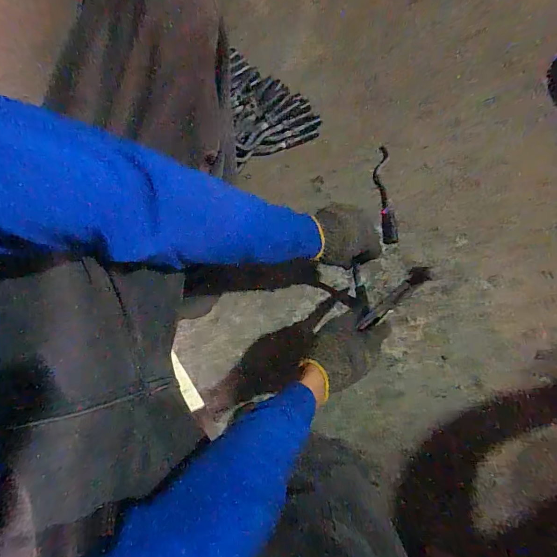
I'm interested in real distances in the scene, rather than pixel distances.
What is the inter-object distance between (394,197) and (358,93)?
0.27m

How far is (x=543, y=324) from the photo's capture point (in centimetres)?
70.6

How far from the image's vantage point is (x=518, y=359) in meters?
0.69

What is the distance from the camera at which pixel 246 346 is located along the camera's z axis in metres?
0.70

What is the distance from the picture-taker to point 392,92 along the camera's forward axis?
796 millimetres

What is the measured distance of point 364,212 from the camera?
0.77 metres

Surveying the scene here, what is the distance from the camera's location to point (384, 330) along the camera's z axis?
0.70 metres

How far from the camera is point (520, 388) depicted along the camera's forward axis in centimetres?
66.9

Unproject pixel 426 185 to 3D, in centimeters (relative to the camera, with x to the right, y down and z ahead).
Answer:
(31.3, -19.6, 76.8)

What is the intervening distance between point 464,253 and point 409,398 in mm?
306

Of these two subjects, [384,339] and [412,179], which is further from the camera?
[412,179]

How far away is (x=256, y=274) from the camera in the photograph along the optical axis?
72.5 cm

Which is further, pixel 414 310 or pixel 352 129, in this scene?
pixel 352 129

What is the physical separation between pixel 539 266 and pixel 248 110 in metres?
0.67

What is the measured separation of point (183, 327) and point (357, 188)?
18.15 inches

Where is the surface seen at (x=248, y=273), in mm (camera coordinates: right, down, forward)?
(-60, -11, 723)

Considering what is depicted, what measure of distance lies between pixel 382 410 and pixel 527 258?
430 mm

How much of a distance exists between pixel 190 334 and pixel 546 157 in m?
0.81

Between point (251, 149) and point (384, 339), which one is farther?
point (251, 149)

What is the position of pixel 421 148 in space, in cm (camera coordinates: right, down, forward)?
(30.7, -27.8, 77.7)

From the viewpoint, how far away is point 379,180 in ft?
2.53
